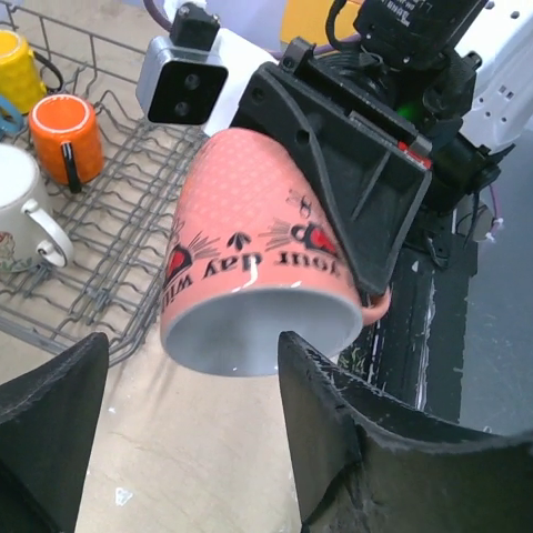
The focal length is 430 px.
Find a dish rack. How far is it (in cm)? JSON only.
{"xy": [116, 222], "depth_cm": 57.9}
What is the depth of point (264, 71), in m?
0.206
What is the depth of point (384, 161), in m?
0.204
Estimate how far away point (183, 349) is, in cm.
15.9
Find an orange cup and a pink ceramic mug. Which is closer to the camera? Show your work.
Orange cup: pixel (61, 121), depth ≈ 53.9 cm
Pink ceramic mug: pixel (257, 265), depth ≈ 12.7 cm
Depths: 12.7 < 53.9
Answer: pink ceramic mug
